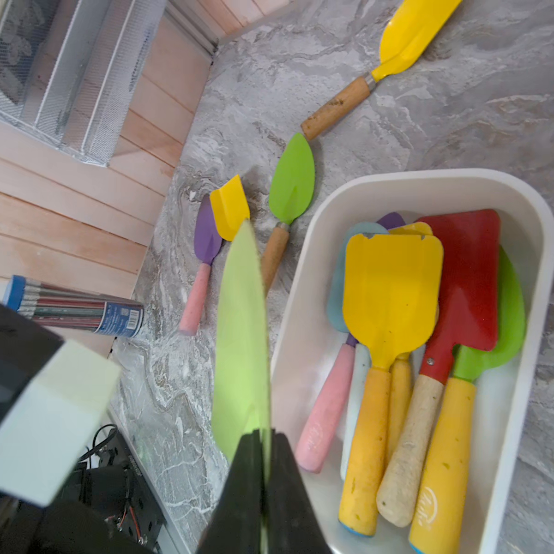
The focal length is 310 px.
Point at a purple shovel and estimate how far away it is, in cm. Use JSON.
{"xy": [208, 241], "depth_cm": 48.5}
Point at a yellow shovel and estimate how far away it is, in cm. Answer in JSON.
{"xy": [393, 264], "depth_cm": 23.9}
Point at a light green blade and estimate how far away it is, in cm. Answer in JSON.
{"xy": [291, 191], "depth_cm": 38.9}
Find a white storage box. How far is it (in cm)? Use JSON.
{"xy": [420, 193], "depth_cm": 23.4}
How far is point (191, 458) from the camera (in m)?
0.404
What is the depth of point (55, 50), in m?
0.515
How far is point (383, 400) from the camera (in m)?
0.227
